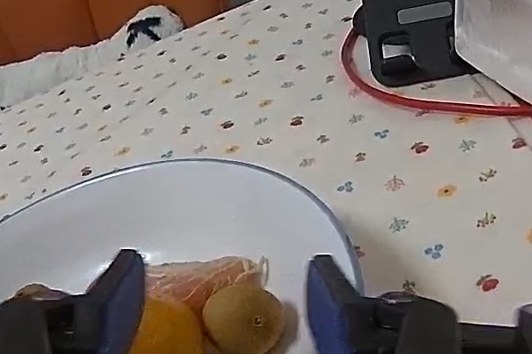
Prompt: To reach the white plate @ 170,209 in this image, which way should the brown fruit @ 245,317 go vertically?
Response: Up.

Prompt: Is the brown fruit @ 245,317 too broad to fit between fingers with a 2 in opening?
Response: No.

